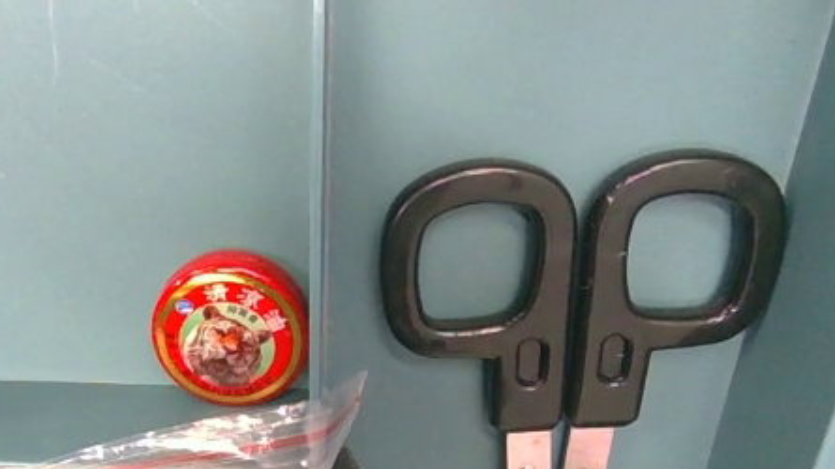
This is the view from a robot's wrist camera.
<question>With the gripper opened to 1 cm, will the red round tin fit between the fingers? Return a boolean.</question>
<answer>False</answer>
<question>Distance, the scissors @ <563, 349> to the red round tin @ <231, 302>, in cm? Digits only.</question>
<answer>5.6</answer>
